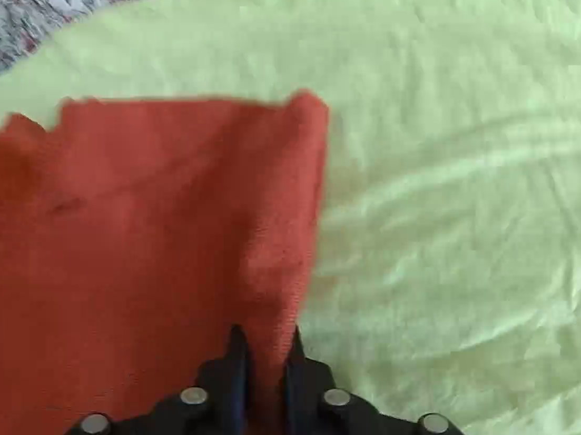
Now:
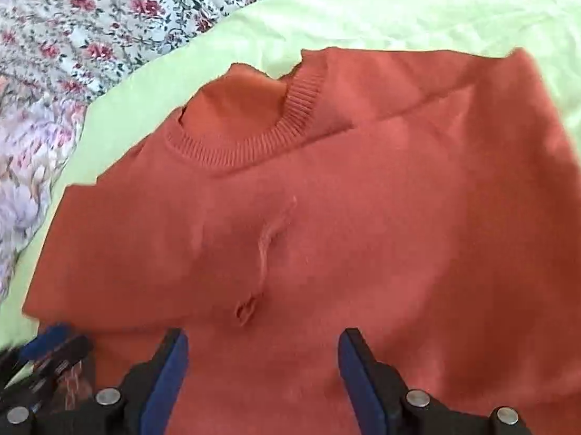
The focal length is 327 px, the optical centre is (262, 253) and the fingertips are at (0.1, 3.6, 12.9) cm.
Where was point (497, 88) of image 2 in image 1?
[247, 155]
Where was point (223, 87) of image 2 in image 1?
out of view
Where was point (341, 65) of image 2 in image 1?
[91, 124]
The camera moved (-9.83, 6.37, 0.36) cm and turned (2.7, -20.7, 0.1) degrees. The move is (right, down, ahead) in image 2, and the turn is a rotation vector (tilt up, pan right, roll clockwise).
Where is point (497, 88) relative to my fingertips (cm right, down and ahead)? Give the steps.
In image 1: (247, 155)
Lens distortion: too large to triangulate
Depth ≈ 14.5 cm
Right of the camera ≈ 14.7 cm
Down from the camera ≈ -10.3 cm
Offset = (right, down, depth) − fingertips = (14.7, -10.3, 14.5) − (0.1, 3.6, 12.9) = (14.6, -13.9, 1.6) cm
Between the fingers? no
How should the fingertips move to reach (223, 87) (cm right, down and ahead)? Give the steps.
In image 1: out of view, so can't triangulate
Depth ≈ 25.2 cm
Right of the camera ≈ -3.4 cm
Down from the camera ≈ -14.2 cm
Offset = (right, down, depth) − fingertips = (-3.4, -14.2, 25.2) − (0.1, 3.6, 12.9) = (-3.5, -17.8, 12.3) cm
Between the fingers? no
